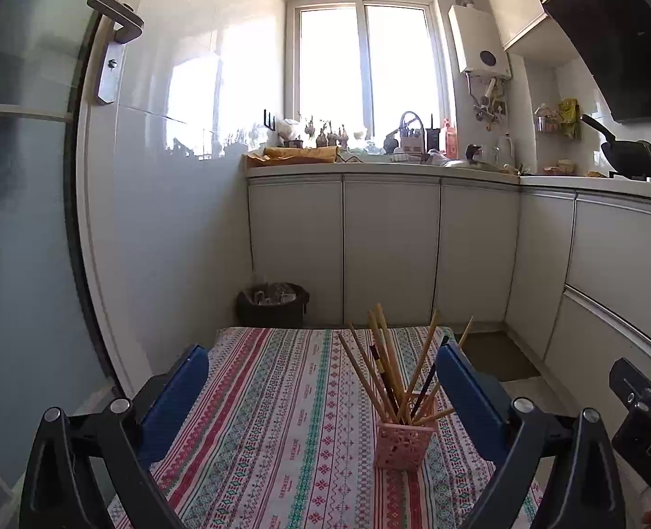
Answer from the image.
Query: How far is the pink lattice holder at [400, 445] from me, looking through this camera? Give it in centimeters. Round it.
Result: 30
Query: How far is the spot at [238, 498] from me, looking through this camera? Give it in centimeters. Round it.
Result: 25
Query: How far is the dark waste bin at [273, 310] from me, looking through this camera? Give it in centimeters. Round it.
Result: 95
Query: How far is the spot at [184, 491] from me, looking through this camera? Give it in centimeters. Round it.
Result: 25
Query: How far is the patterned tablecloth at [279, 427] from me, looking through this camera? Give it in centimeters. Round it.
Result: 40
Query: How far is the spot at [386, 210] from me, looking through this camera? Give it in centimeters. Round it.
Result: 109
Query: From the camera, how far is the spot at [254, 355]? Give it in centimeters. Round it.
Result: 60
